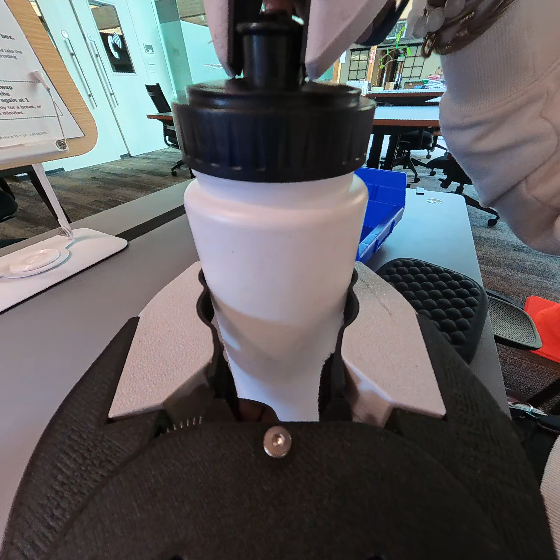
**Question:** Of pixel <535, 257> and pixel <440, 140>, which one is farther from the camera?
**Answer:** Pixel <440, 140>

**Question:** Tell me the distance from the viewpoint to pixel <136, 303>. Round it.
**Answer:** Around 1 ft

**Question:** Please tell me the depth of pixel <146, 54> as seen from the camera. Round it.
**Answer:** Around 14 ft

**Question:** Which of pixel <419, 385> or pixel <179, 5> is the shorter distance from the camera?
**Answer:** Pixel <419, 385>

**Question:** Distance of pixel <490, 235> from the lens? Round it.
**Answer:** Around 6 ft

